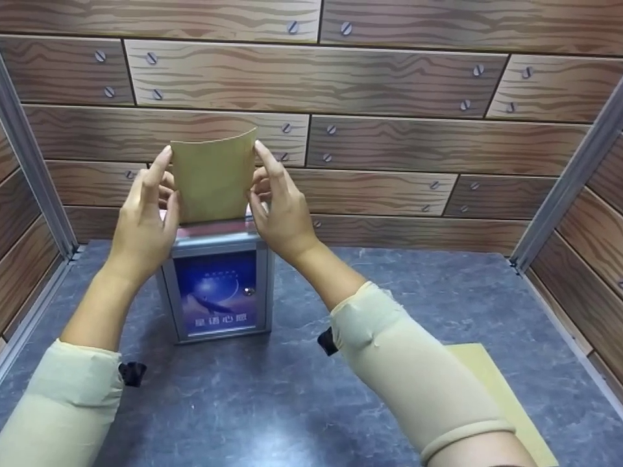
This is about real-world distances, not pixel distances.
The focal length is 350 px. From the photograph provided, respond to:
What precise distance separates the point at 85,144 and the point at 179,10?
0.355m

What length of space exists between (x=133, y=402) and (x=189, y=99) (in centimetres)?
56.7

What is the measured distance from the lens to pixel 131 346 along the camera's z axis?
0.658 metres

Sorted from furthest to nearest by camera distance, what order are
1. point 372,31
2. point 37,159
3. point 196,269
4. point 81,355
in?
1. point 37,159
2. point 372,31
3. point 196,269
4. point 81,355

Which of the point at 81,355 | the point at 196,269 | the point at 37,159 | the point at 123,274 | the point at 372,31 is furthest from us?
the point at 37,159

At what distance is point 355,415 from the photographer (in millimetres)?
624

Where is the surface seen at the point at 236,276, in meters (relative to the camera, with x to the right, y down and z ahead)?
(-0.128, 0.074, 0.595)

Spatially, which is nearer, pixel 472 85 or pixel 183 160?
pixel 183 160

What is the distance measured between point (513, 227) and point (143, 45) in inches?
37.33

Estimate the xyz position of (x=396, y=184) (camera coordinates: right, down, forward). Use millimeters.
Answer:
(197, -114, 848)

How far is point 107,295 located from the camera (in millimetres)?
391

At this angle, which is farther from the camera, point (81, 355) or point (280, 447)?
point (280, 447)

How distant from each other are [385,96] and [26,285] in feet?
2.875

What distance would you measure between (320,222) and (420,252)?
28.7cm

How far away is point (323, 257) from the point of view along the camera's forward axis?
0.479 meters

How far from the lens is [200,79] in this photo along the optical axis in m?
0.649

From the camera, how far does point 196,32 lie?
0.595m

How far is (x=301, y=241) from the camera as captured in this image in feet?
1.580

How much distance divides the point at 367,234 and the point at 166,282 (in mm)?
541

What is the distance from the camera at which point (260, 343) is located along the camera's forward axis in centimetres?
70.5

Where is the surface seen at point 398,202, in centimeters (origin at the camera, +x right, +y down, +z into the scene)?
(20.7, -7.6, 88.0)

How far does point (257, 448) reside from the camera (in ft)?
1.844

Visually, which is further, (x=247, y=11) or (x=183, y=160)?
(x=247, y=11)
